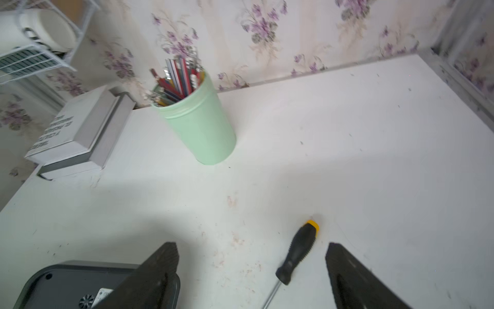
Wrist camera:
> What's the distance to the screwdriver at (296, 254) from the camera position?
23.6 cm
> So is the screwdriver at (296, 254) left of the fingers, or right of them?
right
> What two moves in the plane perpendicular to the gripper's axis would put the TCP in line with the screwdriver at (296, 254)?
6.3 cm right, then 13.2 cm down
